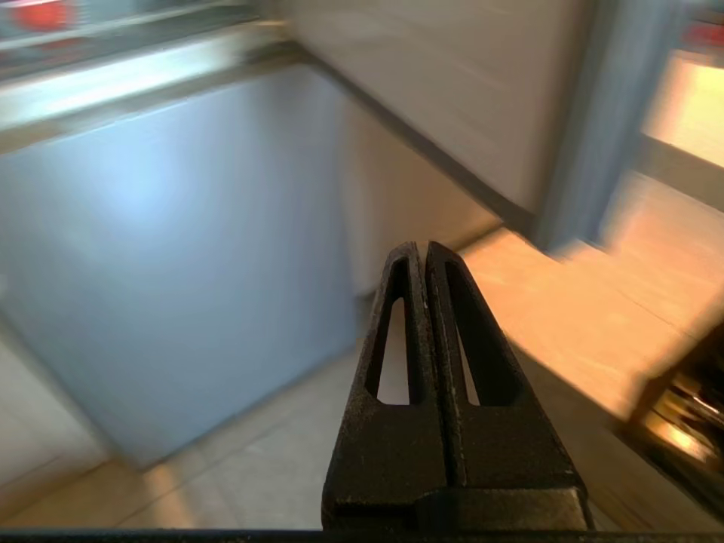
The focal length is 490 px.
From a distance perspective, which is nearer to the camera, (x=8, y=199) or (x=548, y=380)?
(x=8, y=199)

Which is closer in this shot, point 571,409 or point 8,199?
point 8,199

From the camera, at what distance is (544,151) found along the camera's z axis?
15.29 inches

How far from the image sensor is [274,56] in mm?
790

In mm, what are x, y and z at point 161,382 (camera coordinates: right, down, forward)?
(-406, 225, 1005)

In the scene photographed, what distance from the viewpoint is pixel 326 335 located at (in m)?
1.225

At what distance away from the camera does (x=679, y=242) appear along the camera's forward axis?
1575 mm

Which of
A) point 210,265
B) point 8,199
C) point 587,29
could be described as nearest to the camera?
point 587,29

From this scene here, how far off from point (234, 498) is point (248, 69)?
887 mm

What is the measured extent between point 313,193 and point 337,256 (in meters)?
0.185

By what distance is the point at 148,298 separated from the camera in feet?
2.840

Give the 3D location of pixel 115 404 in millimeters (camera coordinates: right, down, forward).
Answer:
(-481, 259, 967)

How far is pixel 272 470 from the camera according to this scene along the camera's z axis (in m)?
1.127

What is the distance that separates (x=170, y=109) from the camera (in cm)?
70.6

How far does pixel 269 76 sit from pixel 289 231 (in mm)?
302

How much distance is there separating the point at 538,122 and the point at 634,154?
79 millimetres

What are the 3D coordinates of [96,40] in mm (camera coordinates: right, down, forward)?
(-373, -325, 697)

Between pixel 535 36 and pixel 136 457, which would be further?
pixel 136 457

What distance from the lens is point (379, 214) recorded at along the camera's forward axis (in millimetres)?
1200

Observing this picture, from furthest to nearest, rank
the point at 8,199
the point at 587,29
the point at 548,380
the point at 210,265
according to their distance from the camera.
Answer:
the point at 548,380 → the point at 210,265 → the point at 8,199 → the point at 587,29

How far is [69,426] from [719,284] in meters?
1.784

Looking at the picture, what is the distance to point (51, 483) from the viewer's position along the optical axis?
1.106 meters

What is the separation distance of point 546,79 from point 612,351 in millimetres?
1163
